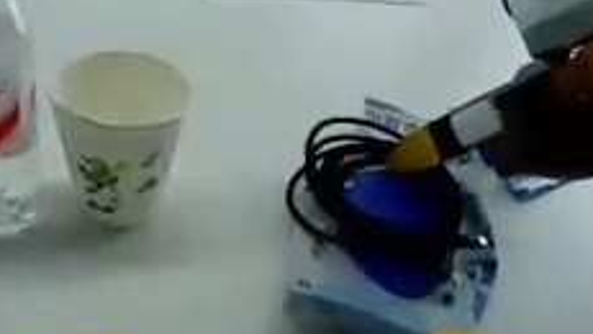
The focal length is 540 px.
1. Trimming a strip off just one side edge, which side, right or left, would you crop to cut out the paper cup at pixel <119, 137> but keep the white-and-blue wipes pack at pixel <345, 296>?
left
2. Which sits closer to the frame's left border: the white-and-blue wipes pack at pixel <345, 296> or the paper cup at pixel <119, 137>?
the paper cup
